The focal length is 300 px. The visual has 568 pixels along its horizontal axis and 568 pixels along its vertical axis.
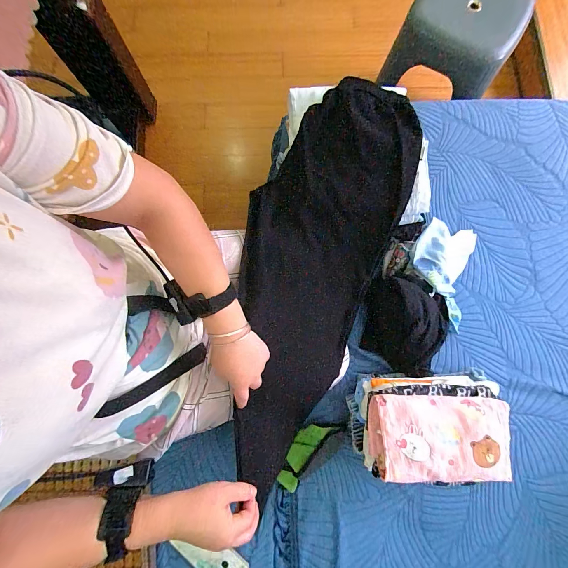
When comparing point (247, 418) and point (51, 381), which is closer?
point (51, 381)

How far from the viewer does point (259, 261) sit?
60.9 centimetres

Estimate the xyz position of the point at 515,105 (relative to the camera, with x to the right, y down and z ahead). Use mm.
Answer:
(595, -459, 777)

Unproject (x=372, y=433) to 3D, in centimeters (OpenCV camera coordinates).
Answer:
(15.4, 25.8, 52.2)

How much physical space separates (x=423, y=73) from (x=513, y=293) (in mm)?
965

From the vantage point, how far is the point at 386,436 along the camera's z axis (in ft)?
1.64

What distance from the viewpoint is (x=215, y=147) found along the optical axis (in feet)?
4.36

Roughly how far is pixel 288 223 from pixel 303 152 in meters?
0.14

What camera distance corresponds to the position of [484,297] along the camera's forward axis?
0.73 metres

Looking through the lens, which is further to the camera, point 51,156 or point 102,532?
point 102,532

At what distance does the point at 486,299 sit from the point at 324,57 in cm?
132.5

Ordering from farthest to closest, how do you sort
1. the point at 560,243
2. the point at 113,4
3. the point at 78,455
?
the point at 113,4, the point at 560,243, the point at 78,455

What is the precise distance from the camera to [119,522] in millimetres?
369

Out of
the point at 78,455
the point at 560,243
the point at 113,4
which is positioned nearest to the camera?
the point at 78,455

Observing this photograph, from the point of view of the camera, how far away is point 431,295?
0.64 meters

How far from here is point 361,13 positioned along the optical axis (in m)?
1.32

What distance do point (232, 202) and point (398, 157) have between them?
3.260 ft

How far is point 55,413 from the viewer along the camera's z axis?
25.2 centimetres

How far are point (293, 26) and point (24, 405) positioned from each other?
168.6 centimetres

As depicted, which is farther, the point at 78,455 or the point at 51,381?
the point at 78,455

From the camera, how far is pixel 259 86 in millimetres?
1268

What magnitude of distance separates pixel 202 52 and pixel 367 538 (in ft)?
5.54

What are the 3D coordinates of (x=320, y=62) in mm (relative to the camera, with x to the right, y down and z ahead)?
(173, -1051, 1435)
